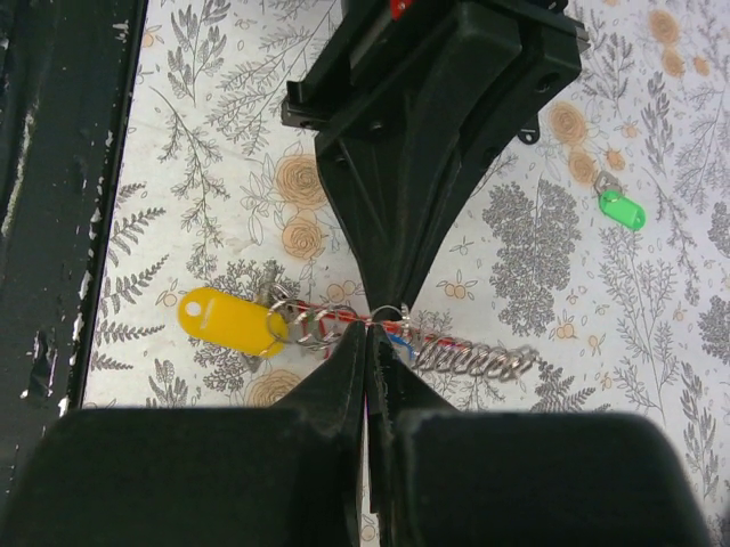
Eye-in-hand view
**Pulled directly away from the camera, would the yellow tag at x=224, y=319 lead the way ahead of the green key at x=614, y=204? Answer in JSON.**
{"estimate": "no"}

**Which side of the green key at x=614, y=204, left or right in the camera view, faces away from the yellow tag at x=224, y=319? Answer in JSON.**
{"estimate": "right"}

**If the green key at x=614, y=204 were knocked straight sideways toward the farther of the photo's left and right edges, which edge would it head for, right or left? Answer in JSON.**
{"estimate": "left"}

